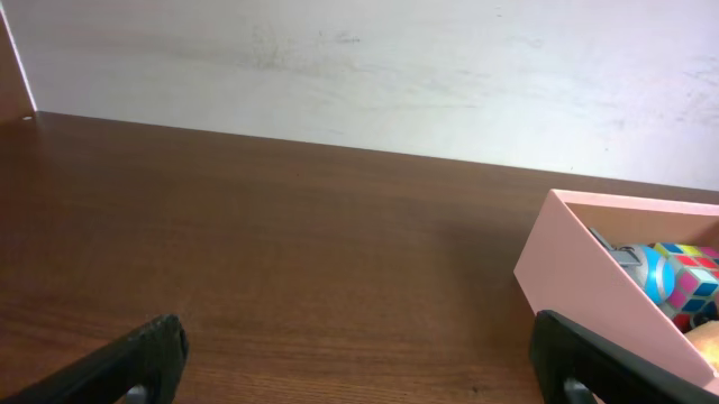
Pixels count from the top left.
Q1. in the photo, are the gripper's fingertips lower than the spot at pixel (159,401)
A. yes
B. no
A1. B. no

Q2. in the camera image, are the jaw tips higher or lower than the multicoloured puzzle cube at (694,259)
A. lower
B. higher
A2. A. lower

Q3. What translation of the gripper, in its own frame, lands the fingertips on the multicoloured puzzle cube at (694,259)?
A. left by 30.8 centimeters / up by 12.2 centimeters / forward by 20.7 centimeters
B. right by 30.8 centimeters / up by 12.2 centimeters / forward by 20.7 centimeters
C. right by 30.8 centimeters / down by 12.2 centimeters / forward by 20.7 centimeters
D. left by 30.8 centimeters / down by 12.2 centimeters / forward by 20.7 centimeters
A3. C. right by 30.8 centimeters / down by 12.2 centimeters / forward by 20.7 centimeters

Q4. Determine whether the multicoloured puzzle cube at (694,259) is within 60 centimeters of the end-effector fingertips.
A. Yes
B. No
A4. A. Yes

